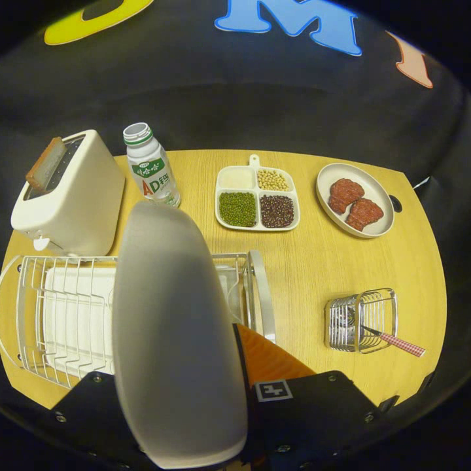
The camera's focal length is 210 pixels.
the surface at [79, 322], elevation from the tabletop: 15 millimeters
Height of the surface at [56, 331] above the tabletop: 16 millimeters
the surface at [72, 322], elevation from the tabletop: 16 millimeters
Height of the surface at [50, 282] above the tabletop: 24 millimeters
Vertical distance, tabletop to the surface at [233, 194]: 15 millimeters
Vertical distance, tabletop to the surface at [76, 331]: 15 millimeters
